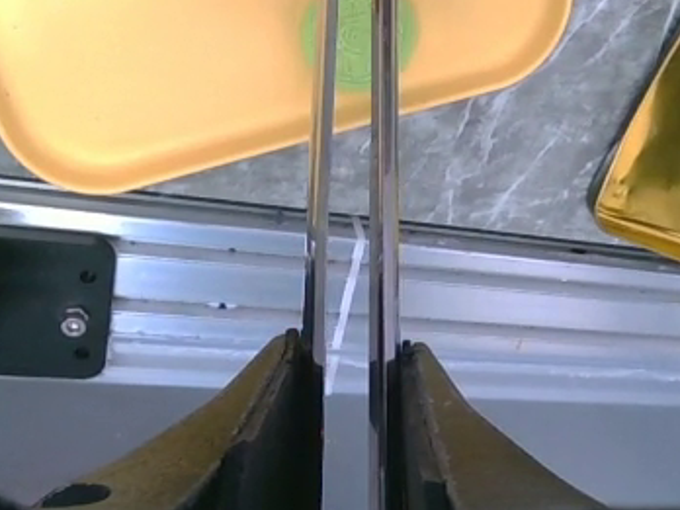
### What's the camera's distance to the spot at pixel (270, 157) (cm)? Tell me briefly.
The depth is 32.0 centimetres.

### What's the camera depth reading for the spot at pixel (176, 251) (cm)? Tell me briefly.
Somewhere near 33.5 centimetres.

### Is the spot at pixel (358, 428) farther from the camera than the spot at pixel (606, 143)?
Yep.

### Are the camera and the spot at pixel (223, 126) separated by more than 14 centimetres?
Yep.

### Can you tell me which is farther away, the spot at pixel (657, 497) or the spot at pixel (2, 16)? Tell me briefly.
Probably the spot at pixel (657, 497).

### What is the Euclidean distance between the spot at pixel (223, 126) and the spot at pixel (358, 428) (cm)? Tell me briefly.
The distance is about 18.0 centimetres.

